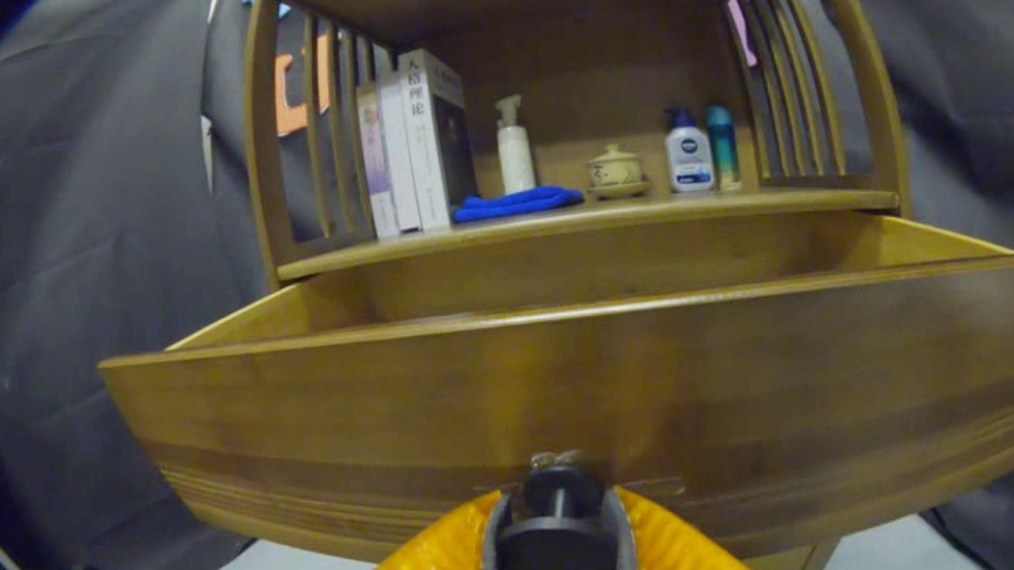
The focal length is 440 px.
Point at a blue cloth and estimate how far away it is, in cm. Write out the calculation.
Location: (536, 199)
Edges: (457, 211), (582, 193)
Span in pixels = √((582 − 457)² + (211 − 193)²) = 126 px
Real span ≈ 17.2 cm
Distance = focal length × real span / span in pixels = 440 × 17.2 / 126 = 60.1 cm
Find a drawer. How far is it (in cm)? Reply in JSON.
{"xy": [793, 367], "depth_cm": 13.2}
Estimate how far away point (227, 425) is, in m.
0.158
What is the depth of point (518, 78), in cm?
62.8
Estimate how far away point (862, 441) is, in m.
0.140
